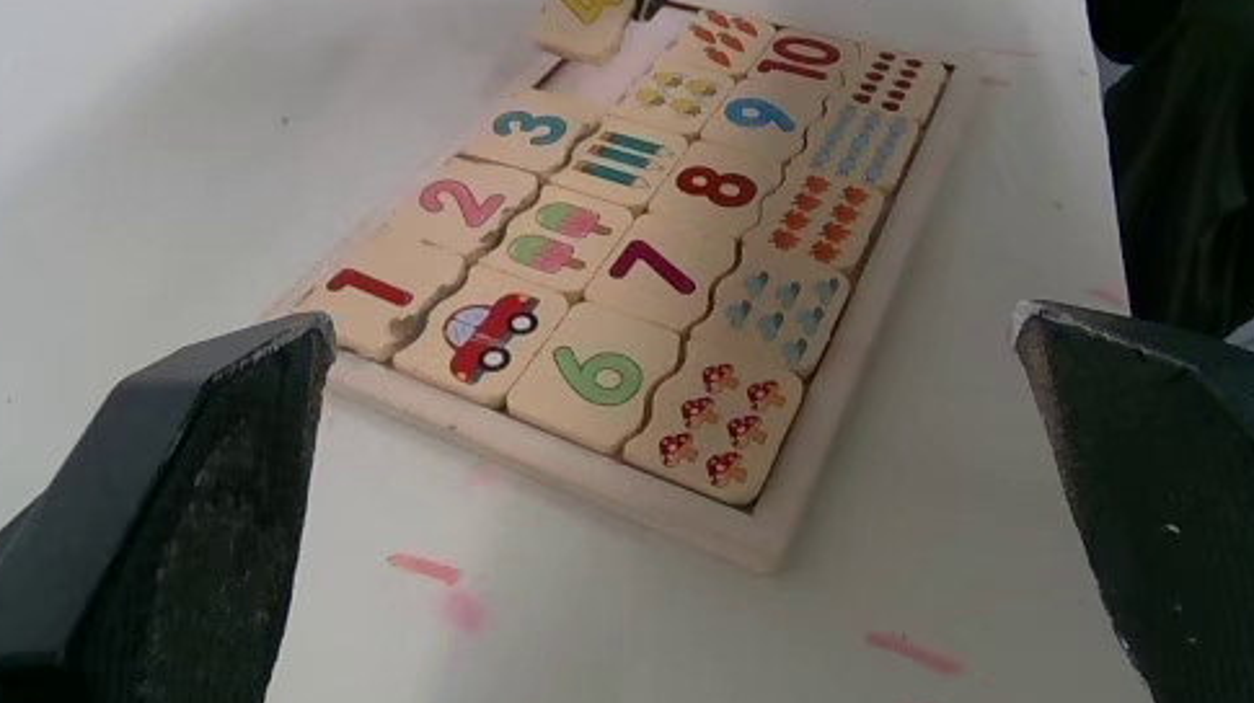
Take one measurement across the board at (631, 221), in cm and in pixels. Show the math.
True size: about 12.4 cm
Endpoints: (452, 147), (879, 325)
Size in the image = sqrt((879 - 452)^2 + (325 - 147)^2) = 463 px
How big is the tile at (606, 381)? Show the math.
True size: about 2.7 cm
Endpoints: (544, 347), (648, 405)
Size in the image = sqrt((648 - 544)^2 + (405 - 347)^2) = 119 px
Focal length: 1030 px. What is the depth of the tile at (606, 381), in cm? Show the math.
Distance = focal length * true size / size in the image = 1030 * 2.7 / 119 = 23.4 cm
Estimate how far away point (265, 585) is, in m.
0.08
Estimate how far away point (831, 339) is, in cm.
23.3
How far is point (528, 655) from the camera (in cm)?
17.8
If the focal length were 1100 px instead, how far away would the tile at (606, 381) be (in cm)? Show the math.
Distance = focal length * true size / size in the image = 1100 * 2.7 / 119 = 25.0 cm
